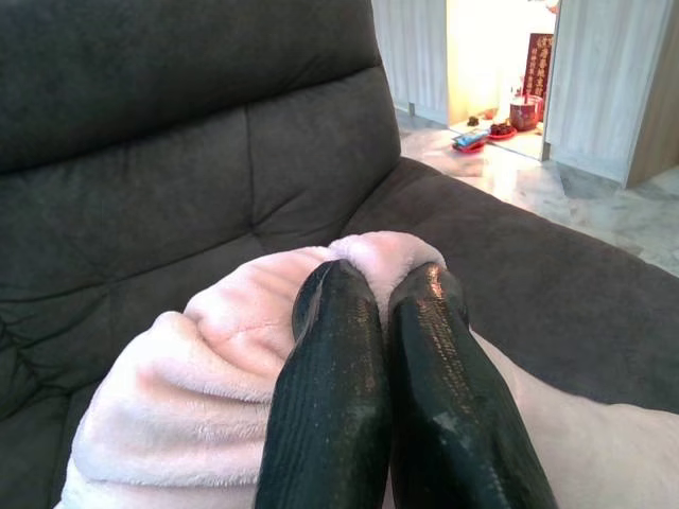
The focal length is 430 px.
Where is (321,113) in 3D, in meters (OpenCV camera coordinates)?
(-0.031, -0.220, 0.710)

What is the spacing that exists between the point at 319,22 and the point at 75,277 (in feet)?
1.74

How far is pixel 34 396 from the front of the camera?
0.64 meters

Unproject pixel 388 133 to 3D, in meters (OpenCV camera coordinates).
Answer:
(0.088, -0.209, 0.784)

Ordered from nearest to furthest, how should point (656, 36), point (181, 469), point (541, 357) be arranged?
point (181, 469) → point (541, 357) → point (656, 36)

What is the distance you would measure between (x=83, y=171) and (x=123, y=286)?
0.569 feet

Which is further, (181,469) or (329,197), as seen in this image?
(329,197)

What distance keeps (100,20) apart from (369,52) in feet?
1.37

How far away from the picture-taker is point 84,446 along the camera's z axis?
3.61 inches

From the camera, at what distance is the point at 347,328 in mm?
66

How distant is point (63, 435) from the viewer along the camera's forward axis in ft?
1.90

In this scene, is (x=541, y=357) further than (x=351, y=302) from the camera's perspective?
Yes

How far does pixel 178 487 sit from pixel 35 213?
0.65 metres

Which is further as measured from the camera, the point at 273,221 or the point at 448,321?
the point at 273,221

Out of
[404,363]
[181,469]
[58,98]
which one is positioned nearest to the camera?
[404,363]

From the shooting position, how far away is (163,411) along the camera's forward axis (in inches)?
3.46

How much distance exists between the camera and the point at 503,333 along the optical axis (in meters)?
0.49

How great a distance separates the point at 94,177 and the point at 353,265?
63.4 centimetres

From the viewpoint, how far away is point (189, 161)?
2.111ft

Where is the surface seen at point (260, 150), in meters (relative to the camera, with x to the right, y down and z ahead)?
(-0.126, -0.153, 0.677)

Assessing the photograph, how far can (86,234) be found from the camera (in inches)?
24.06

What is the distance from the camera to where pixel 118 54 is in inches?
22.45

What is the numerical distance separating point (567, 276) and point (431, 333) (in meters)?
0.50
